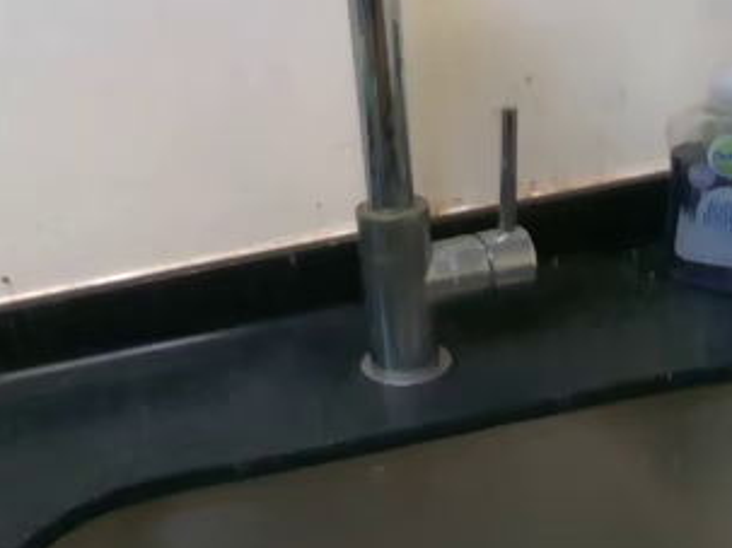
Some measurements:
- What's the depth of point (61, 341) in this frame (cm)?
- Around 47.7 cm
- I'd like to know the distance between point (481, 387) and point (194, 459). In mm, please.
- Around 151 mm
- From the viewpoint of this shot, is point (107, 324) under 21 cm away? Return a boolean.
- False
